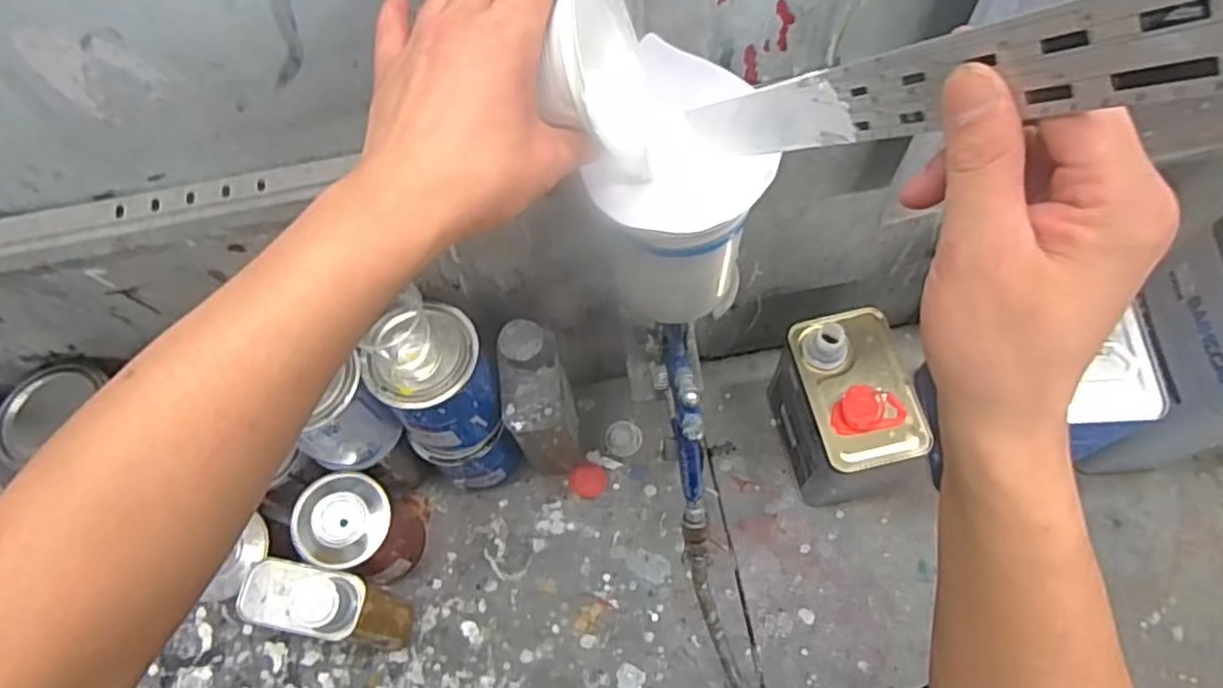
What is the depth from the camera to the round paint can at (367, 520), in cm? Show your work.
Edge pixels: (289, 527), (426, 527)
Real span parallel to the image plane: about 15.2 cm
Span in pixels = 426 - 289 = 137 px
Focal length: about 720 px
Depth = focal length * real span / span in pixels = 720 * 15.2 / 137 = 79.9 cm
